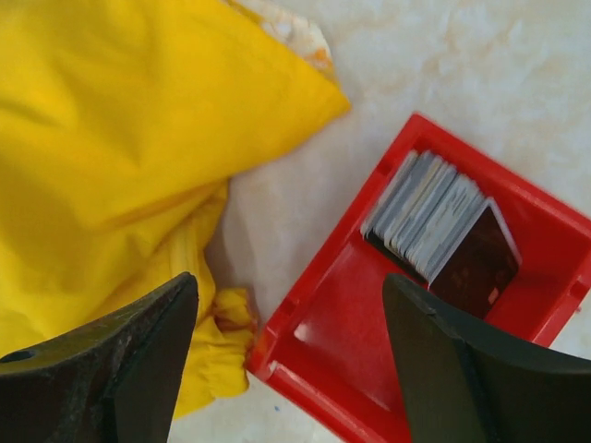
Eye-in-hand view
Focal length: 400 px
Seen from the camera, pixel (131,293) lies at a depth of 24.2 cm.
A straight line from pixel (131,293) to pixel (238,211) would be 9.4 cm long.
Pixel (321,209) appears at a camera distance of 29.0 cm.
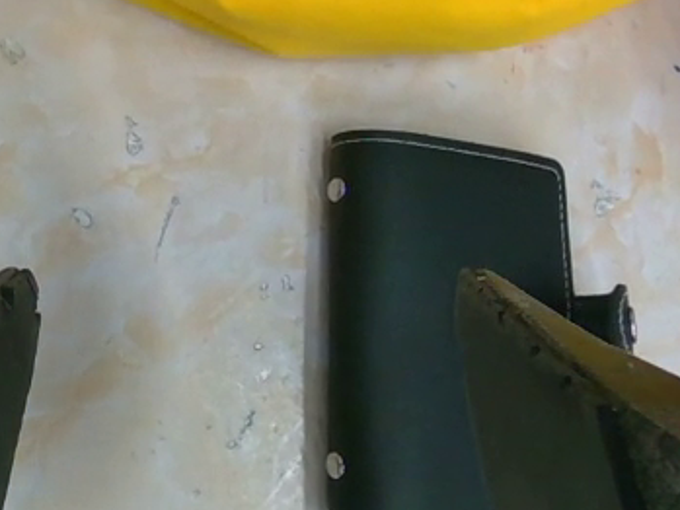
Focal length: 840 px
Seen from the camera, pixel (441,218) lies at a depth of 23.6 cm.
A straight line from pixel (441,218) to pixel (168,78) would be 8.4 cm long.
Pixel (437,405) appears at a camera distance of 22.8 cm.
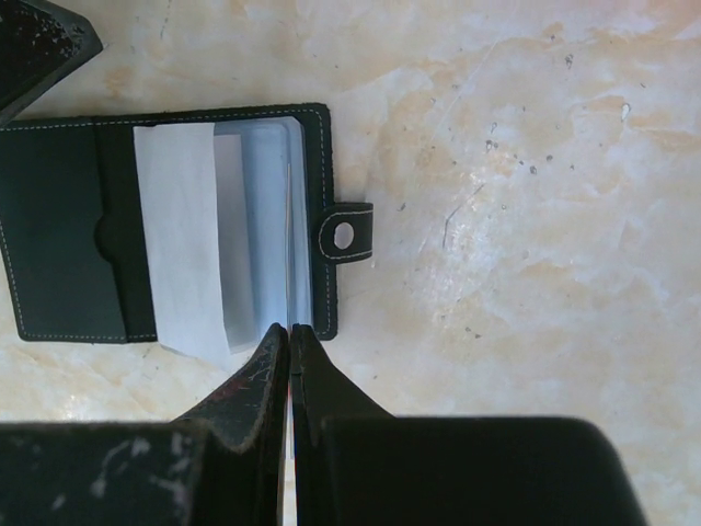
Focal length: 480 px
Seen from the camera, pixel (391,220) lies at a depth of 20.7 cm.
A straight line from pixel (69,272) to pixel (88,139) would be 6.3 cm long.
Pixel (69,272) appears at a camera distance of 20.9 cm.
